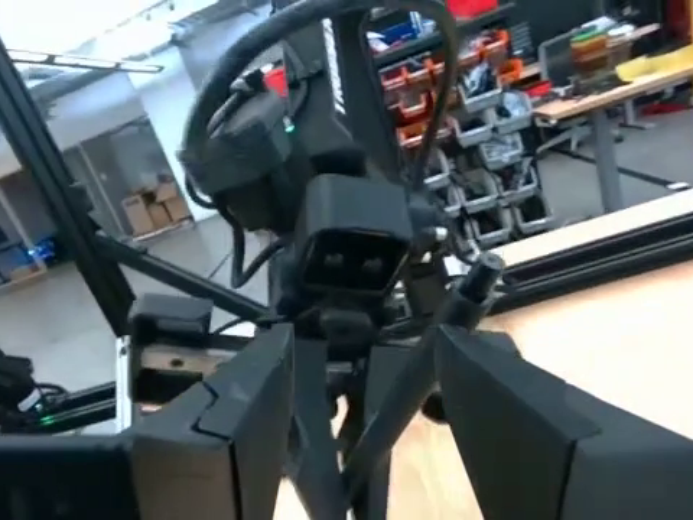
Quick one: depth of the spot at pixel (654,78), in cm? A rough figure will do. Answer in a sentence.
Looking through the camera, the spot at pixel (654,78) is about 186 centimetres away.

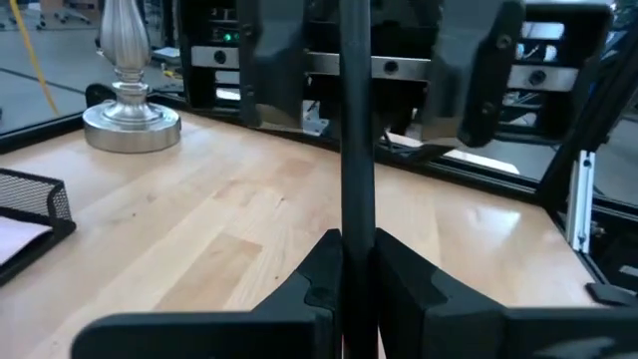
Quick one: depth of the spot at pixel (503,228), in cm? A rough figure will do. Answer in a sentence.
Looking through the camera, the spot at pixel (503,228) is about 44 centimetres away.

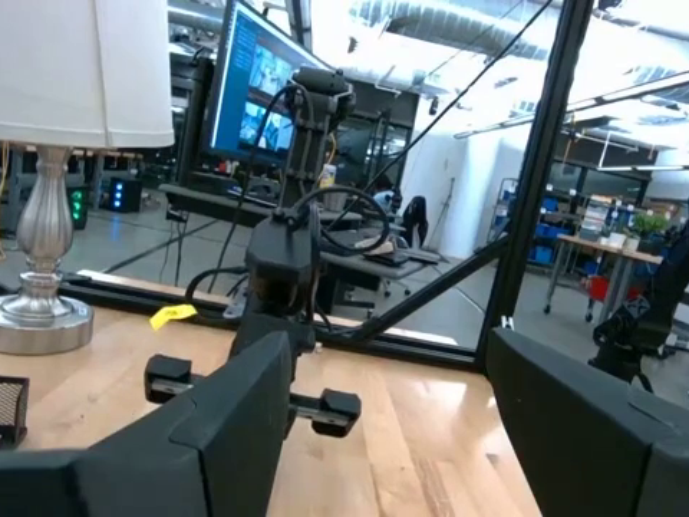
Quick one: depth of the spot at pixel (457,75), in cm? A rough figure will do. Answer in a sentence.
Looking through the camera, the spot at pixel (457,75) is about 482 centimetres away.

